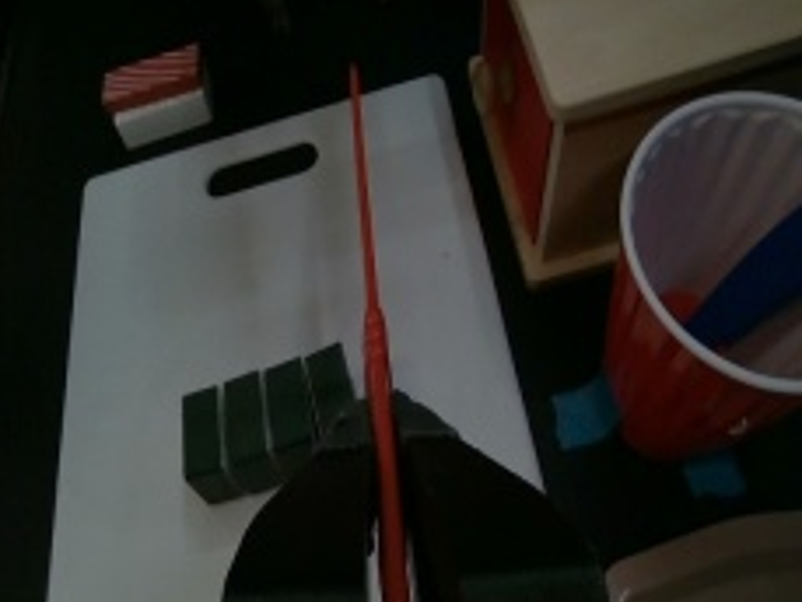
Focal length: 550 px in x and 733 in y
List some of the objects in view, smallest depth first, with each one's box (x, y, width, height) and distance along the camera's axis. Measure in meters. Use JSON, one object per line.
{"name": "blue utensil", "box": [683, 206, 119, 144], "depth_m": 0.221}
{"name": "red cup", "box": [606, 94, 196, 364], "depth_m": 0.240}
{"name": "dark green block", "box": [224, 371, 56, 123], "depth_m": 0.279}
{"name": "dark green block", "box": [305, 343, 49, 91], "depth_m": 0.284}
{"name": "dark green block", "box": [263, 360, 52, 120], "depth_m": 0.284}
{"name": "dark green block", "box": [182, 388, 60, 116], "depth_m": 0.291}
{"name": "red and white box", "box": [102, 46, 112, 101], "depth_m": 0.414}

